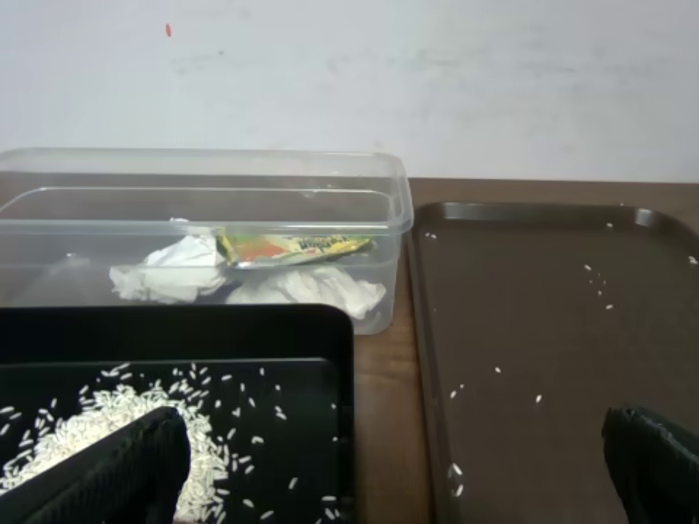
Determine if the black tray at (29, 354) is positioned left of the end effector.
Yes
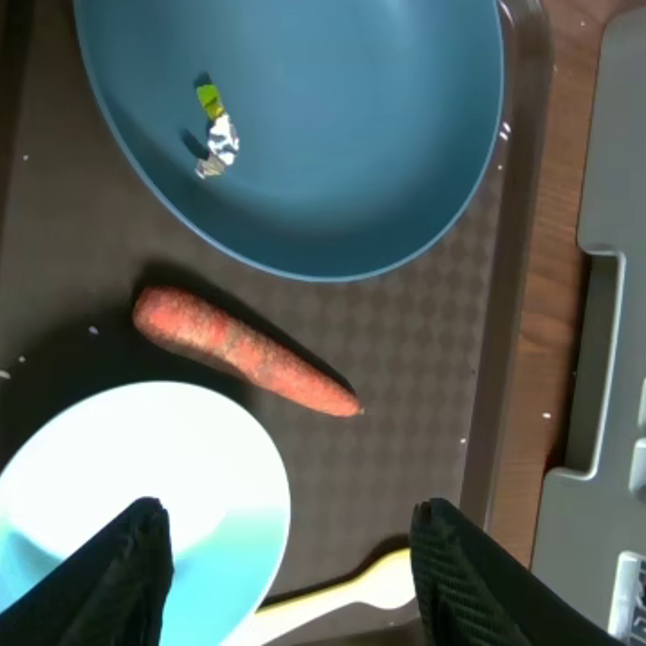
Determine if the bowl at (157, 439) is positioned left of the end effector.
Yes
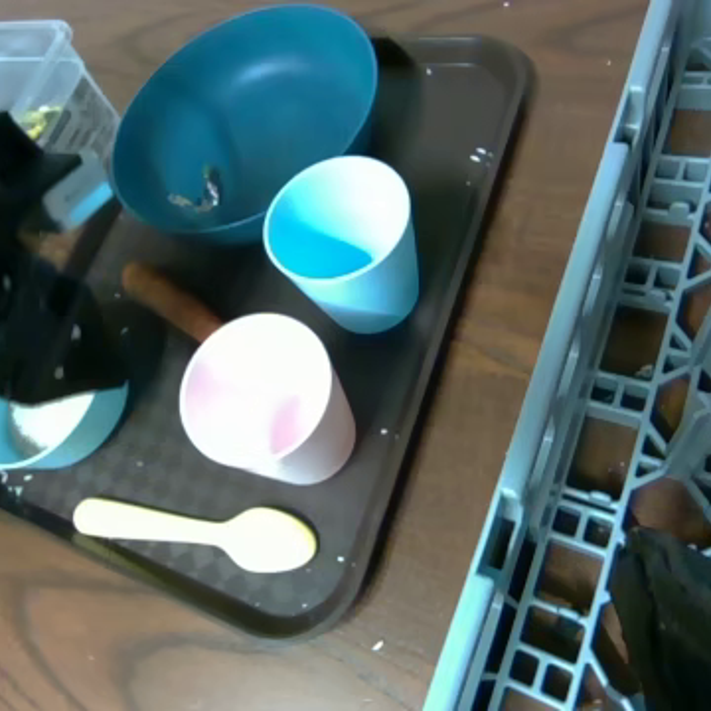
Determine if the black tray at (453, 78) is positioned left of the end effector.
No
